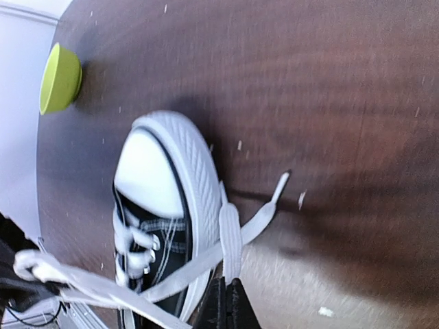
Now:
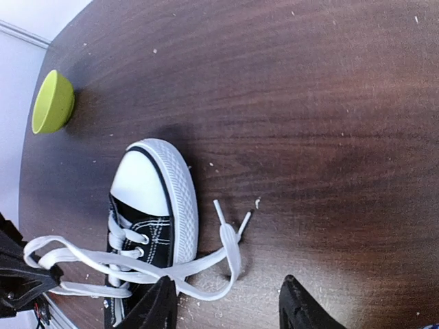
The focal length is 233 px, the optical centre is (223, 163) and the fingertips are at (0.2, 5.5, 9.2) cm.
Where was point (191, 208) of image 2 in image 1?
[213, 203]
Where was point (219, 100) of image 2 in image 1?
[249, 61]
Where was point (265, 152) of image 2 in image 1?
[313, 130]
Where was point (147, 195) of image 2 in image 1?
[156, 189]
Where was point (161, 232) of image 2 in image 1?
[174, 238]
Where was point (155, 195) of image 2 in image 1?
[166, 188]
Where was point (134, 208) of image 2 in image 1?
[141, 207]
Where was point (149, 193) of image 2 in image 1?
[159, 187]
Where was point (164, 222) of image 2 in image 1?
[178, 226]
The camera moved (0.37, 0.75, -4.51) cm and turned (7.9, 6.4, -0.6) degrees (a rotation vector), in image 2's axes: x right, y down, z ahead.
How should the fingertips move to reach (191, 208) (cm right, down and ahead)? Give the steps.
Match in image 1: (213, 203)
Lens distortion: small
Corrected for the turn = (213, 203) rotated by (-7.9, -6.4, 0.6) degrees = (185, 238)
Shift in y = 238 - 208 = 30 px
Pixels from centre = 238 - 163 = 75 px
Depth = (focal length * move down - pixels from centre * move ahead) / shift = (233 * 0.75 - 75 * (-4.51)) / 30 = (174.75 - (-338.25)) / 30 = 513 / 30 = 17.1 cm
Right of the camera = (x - centre x) * depth / focal length = (191 - 223) * 17.1 / 233 = -2.3 cm
Down from the camera = (y - centre y) * depth / focal length = (208 - 163) * 17.1 / 233 = 3.3 cm
Offset = (right, down, depth) - fingertips = (-2.3, 3.3, 17.1) - (0.2, 5.5, 9.2) = (-2.5, -2.2, 7.9) cm
Would the fingertips close on that exact spot? no
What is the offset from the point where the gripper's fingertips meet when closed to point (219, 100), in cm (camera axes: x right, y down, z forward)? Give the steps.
Match in image 1: (249, 61)
Lens distortion: small
Corrected for the turn = (249, 61) rotated by (-7.9, -6.4, 0.6) degrees = (223, 98)
Shift in x = 223 - 219 = 4 px, too small to triangulate
Depth ~ 19.0 cm
Right of the camera = (x - centre x) * depth / focal length = (219 - 223) * 19.0 / 233 = -0.3 cm
Down from the camera = (y - centre y) * depth / focal length = (100 - 163) * 19.0 / 233 = -5.1 cm
Offset = (right, down, depth) - fingertips = (-0.3, -5.1, 19.0) - (0.2, 5.5, 9.2) = (-0.5, -10.6, 9.8) cm
Would the fingertips close on that exact spot? no
